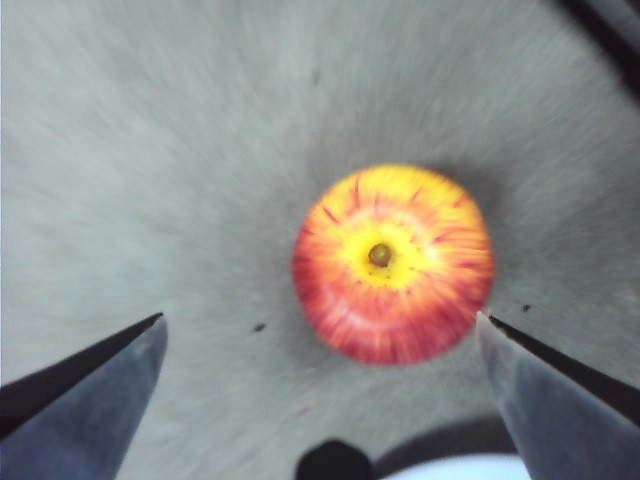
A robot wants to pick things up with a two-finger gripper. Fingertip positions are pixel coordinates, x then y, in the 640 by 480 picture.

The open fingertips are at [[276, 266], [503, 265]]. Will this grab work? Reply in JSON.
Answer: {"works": true}

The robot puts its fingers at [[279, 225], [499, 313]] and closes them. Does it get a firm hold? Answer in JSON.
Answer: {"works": true}

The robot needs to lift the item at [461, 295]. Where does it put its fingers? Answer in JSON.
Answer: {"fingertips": [[373, 150], [401, 383]]}

